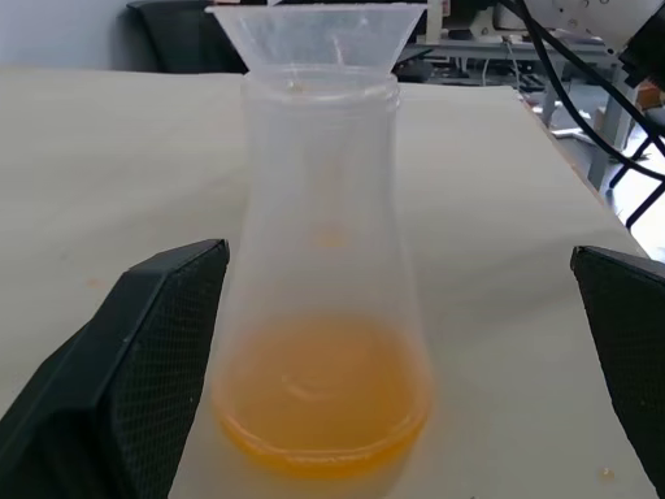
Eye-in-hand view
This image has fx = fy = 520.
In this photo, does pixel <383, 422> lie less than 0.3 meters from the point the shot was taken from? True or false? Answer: true
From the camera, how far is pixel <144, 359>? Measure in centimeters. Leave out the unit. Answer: 7
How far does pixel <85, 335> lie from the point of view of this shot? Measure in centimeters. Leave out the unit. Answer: 7
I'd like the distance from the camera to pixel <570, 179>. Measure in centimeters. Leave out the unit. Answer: 44
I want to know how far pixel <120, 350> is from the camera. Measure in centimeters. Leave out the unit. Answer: 6
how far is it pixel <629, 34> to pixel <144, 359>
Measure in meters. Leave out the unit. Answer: 0.33
